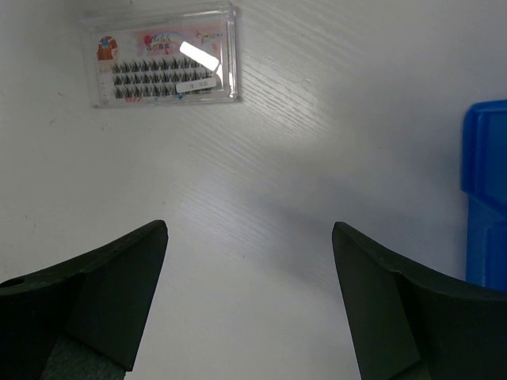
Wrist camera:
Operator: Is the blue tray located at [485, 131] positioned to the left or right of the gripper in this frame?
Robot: right
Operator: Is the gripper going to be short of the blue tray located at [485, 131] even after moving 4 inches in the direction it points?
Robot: no
